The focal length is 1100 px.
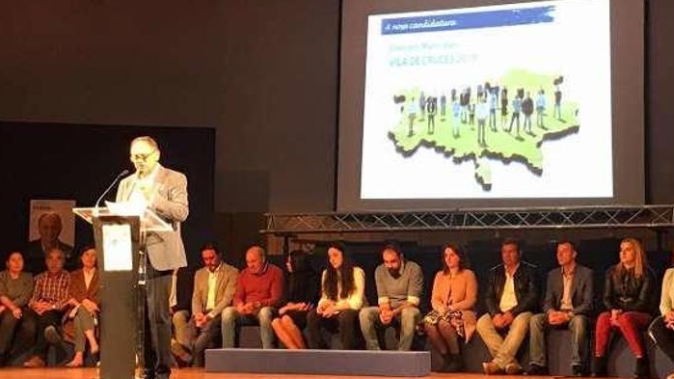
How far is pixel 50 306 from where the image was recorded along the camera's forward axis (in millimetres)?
9070

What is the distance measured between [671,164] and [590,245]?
923 mm

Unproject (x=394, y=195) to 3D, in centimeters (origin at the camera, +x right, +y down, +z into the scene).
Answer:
(49, 5, 939)

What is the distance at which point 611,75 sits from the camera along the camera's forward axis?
8769mm

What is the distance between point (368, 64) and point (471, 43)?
3.12ft

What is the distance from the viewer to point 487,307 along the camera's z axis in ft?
28.2

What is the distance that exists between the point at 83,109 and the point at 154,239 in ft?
17.7

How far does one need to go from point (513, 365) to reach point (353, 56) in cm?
324

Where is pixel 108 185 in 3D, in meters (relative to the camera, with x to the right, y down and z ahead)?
(-2.03, -0.03, 9.81)

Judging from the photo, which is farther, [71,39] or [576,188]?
[71,39]

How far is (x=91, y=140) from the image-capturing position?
9842 millimetres

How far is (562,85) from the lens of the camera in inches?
350

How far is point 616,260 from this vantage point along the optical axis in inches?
341

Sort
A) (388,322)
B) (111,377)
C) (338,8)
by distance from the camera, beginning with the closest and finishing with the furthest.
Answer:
1. (111,377)
2. (388,322)
3. (338,8)

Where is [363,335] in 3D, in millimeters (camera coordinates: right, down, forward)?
(209, 1129, 8515)

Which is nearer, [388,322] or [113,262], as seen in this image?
[113,262]

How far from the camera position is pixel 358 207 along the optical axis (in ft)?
31.3

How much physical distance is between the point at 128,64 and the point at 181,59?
1.64 ft

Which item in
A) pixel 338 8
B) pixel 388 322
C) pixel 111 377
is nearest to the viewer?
pixel 111 377

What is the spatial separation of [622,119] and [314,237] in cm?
297

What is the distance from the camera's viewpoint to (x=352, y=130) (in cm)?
972

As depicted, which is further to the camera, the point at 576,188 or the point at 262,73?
the point at 262,73

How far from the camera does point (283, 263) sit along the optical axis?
9823 mm
